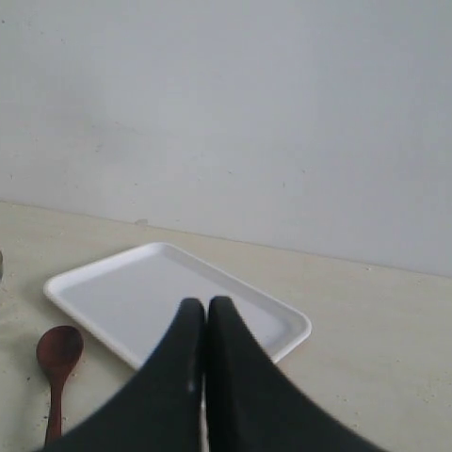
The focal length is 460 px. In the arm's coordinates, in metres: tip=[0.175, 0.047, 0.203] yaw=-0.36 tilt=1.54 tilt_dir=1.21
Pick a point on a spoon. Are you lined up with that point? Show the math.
Spoon: at (57, 362)
Spot straight below the gripper: below the picture
Gap right in the picture ≈ -0.116 m
Gap up in the picture ≈ 0.235 m
Picture right, in the arm's axes = (cos(yaw), sin(yaw)) = (cos(-0.36), sin(-0.36)) = (0.936, -0.352)
Picture up, in the arm's axes = (-sin(yaw), cos(yaw)) = (0.352, 0.936)
Move = gap right * picture right + gap up * picture up = -0.116 * (0.936, -0.352) + 0.235 * (0.352, 0.936) = (-0.026, 0.261) m
Target = tip + move = (0.175, 0.047) + (-0.026, 0.261) = (0.149, 0.308) m
Length of the move = sqrt((-0.026)^2 + 0.261^2) = 0.262 m
Lined up (within 0.02 m)? 0.262 >= 0.02, so no
